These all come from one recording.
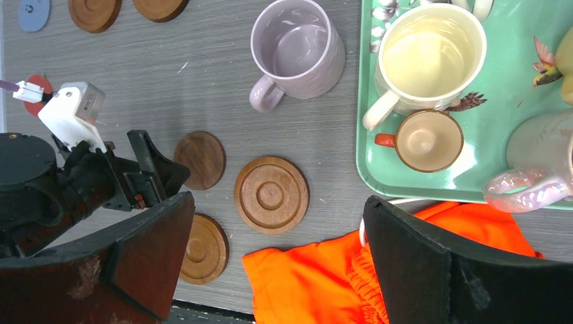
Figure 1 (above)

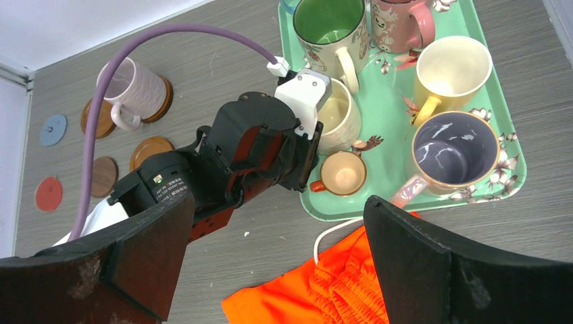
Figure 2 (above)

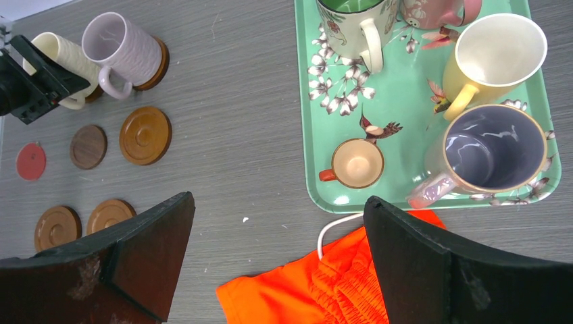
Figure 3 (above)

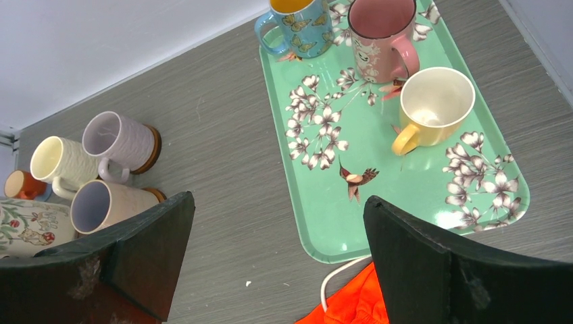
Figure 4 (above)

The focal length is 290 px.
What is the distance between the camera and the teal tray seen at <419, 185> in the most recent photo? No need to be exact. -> Maybe 0.42 m.
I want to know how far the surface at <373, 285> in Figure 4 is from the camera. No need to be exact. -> Approximately 0.39 m.
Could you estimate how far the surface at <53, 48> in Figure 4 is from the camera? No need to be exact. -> I'd say 0.61 m.
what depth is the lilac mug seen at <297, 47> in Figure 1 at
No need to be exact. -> Close to 0.39 m.
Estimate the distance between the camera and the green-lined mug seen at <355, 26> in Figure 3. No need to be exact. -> Looks like 0.36 m.
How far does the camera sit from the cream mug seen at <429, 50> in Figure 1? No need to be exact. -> It's roughly 0.34 m from the lens.
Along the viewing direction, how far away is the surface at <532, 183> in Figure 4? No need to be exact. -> 0.38 m or so.
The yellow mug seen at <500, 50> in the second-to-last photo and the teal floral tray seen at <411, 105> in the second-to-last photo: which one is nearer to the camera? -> The yellow mug is nearer the lens.
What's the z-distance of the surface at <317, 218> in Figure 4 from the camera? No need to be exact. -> It's roughly 0.46 m from the lens.
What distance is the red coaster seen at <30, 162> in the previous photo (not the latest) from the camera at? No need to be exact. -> The red coaster seen at <30, 162> in the previous photo (not the latest) sits about 0.62 m away.
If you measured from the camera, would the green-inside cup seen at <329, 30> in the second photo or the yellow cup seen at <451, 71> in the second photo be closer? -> The yellow cup is nearer the lens.
